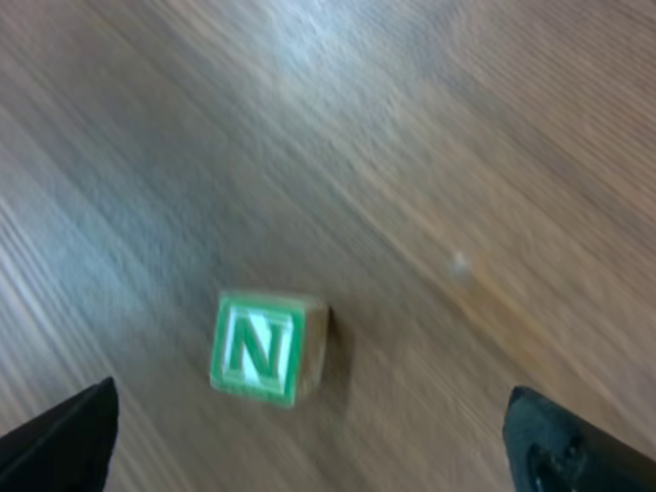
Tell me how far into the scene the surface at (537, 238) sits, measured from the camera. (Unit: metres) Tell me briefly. Relative to the camera, the surface at (537, 238) sits at a depth of 0.147 metres.
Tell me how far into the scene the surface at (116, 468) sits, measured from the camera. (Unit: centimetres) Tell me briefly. Along the camera's viewing axis, the surface at (116, 468) is 18.3 centimetres out.
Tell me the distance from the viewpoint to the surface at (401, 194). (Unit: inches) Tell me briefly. The range from the camera to the surface at (401, 194) is 6.3 inches.
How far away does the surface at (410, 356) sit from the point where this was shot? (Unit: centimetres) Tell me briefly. The distance from the camera to the surface at (410, 356) is 15.5 centimetres.
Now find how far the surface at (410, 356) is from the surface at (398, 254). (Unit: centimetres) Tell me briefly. Taking depth into account, the surface at (398, 254) and the surface at (410, 356) are 3.5 centimetres apart.
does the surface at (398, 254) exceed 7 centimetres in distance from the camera yep
